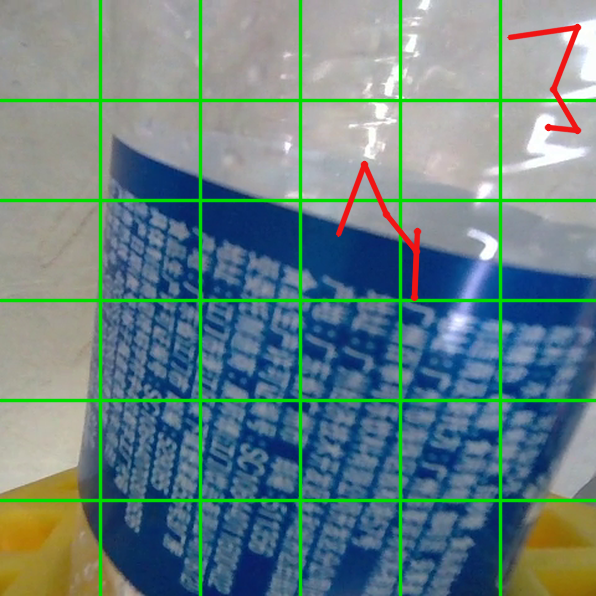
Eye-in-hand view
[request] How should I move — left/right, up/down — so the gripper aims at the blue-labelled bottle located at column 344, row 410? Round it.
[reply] Right 1 centimetre, up 4 centimetres
